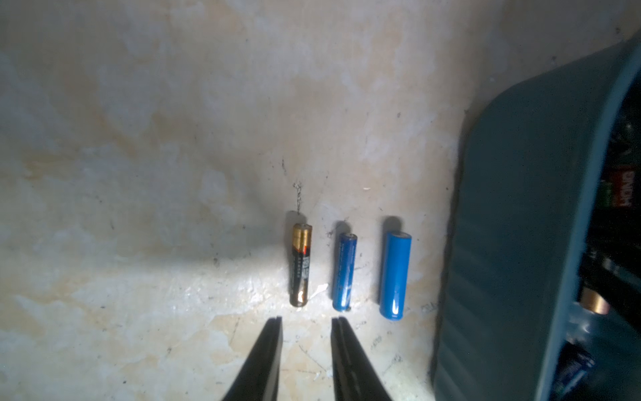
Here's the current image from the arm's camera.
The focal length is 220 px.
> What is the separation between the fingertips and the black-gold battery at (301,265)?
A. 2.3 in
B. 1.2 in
B.
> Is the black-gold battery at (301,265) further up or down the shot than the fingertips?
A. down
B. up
B.
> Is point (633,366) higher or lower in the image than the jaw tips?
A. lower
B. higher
A.
